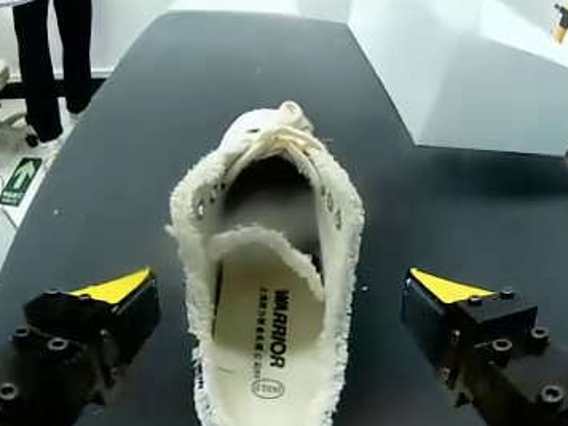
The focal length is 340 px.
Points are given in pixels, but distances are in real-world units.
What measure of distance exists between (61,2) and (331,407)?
152.3 cm

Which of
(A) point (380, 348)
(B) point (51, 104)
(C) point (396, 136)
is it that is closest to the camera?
(A) point (380, 348)

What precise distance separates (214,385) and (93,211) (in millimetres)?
184

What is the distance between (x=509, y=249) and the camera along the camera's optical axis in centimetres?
26.9

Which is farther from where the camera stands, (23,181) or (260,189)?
(23,181)

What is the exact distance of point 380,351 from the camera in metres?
0.208

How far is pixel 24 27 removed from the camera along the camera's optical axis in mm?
829

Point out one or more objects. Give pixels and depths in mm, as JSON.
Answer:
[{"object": "insole", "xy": [264, 347], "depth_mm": 181}]

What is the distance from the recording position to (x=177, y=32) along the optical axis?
487 mm

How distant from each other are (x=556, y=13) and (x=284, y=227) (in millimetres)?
2000

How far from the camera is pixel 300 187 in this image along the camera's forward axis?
29.0 cm

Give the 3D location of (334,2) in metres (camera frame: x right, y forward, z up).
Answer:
(0.228, 1.273, 0.929)

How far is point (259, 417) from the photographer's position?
15.1cm

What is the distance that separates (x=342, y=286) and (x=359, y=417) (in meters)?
0.098

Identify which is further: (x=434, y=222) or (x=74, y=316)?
(x=434, y=222)

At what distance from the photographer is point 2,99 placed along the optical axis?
57.05 inches

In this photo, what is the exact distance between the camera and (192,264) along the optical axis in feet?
0.503

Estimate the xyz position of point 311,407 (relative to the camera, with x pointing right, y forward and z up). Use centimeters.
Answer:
(1.3, 14.5, -9.6)
